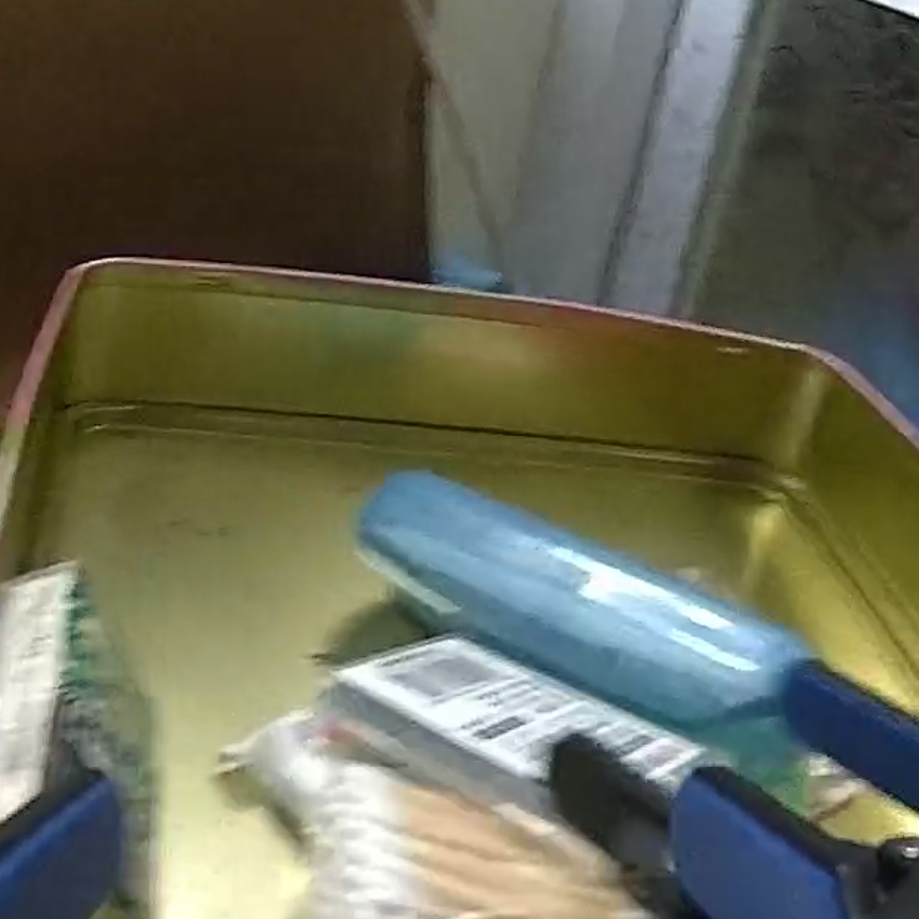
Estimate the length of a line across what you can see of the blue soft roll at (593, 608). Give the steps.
True size: about 3.7 cm
Edges: (559, 681), (620, 553)
Apparent size = sqrt((620 - 559)^2 + (681 - 553)^2) = 142 px
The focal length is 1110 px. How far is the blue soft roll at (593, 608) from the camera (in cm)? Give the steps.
Depth = focal length * true size / apparent size = 1110 * 3.7 / 142 = 28.9 cm
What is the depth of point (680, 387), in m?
0.432
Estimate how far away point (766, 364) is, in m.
0.427
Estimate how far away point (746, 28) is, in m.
0.518
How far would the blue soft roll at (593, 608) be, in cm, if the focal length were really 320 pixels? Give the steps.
Depth = focal length * true size / apparent size = 320 * 3.7 / 142 = 8.3 cm
